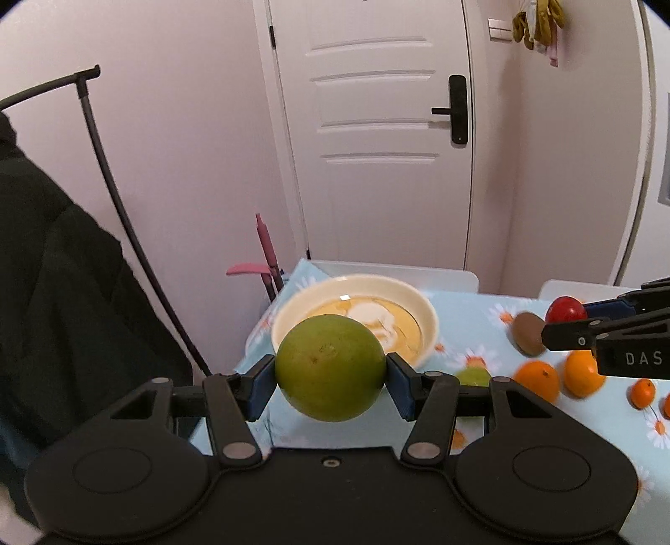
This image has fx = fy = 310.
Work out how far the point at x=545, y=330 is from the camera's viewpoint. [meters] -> 0.168
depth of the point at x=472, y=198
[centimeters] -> 114.5
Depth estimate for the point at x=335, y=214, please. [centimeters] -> 138.6
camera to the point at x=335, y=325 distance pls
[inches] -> 5.3
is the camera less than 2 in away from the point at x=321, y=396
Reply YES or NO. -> NO
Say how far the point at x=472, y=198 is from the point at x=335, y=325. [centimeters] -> 122.5
